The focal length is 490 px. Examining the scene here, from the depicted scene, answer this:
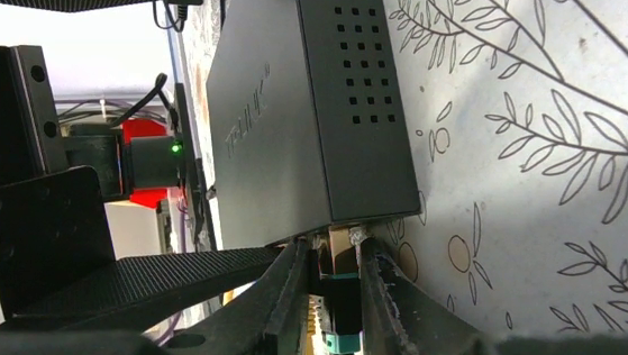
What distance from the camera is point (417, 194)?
4.87 inches

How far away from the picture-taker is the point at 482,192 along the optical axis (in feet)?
0.330

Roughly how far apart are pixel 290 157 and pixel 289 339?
74 mm

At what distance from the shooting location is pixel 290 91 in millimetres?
136

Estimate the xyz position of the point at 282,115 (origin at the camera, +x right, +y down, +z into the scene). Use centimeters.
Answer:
(-0.9, -1.8, 14.5)

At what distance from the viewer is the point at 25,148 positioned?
0.585ft

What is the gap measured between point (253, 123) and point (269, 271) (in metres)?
0.079

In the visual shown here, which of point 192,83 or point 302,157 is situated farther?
point 192,83

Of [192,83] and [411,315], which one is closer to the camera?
[411,315]

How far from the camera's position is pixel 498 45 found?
9.3 cm

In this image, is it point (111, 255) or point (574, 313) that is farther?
point (111, 255)

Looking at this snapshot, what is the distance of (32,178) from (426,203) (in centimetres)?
13.1

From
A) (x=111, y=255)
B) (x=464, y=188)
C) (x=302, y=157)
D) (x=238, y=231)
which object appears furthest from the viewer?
(x=238, y=231)

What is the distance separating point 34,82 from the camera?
6.95 inches

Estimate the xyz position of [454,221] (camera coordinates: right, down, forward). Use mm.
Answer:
(33, 10, 111)

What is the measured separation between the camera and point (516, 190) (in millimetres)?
92

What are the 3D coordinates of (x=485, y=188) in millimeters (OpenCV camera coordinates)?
(36, 2, 99)

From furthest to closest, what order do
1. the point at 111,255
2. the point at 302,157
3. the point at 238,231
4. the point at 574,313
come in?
the point at 238,231, the point at 111,255, the point at 302,157, the point at 574,313

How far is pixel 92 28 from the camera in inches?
30.70

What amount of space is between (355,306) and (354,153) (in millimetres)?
43

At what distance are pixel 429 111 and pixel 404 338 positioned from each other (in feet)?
0.205

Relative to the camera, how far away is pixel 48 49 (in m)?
0.790

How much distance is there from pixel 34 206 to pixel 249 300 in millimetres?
109
